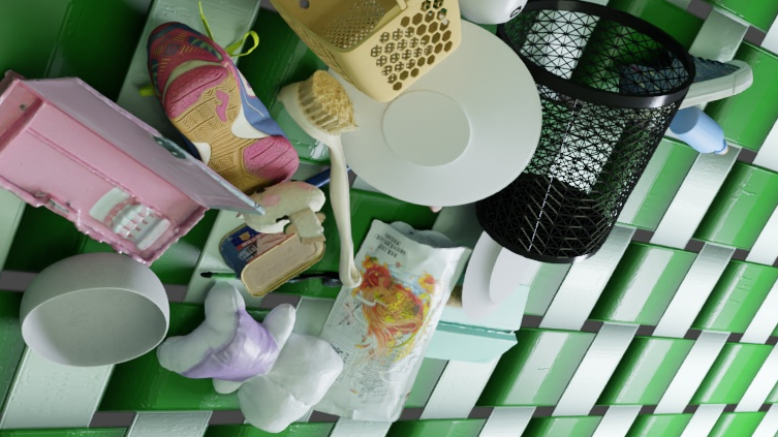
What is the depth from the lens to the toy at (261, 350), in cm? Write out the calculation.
Edge pixels: (204, 299), (333, 384)
Physical size parallel to the image plane ≈ 17.4 cm
Size in pixels = sqrt((333 - 204)^2 + (384 - 299)^2) = 154 px
Focal length ≈ 950 px
Depth = focal length * physical size / size in pixels = 950 * 17.4 / 154 = 107.3 cm
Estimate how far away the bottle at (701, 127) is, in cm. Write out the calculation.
Edge pixels: (673, 117), (727, 147)
Physical size parallel to the image plane ≈ 8.9 cm
Size in pixels = sqrt((727 - 673)^2 + (147 - 117)^2) = 62 px
Depth = focal length * physical size / size in pixels = 950 * 8.9 / 62 = 136.4 cm
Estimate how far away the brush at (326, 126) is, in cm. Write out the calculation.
Edge pixels: (292, 83), (359, 284)
Physical size parallel to the image plane ≈ 22.3 cm
Size in pixels = sqrt((359 - 292)^2 + (284 - 83)^2) = 212 px
Depth = focal length * physical size / size in pixels = 950 * 22.3 / 212 = 99.9 cm
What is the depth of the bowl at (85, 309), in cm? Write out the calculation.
Edge pixels: (19, 309), (170, 309)
Physical size parallel to the image plane ≈ 14.5 cm
Size in pixels = 170 - 19 = 151 px
Depth = focal length * physical size / size in pixels = 950 * 14.5 / 151 = 91.2 cm
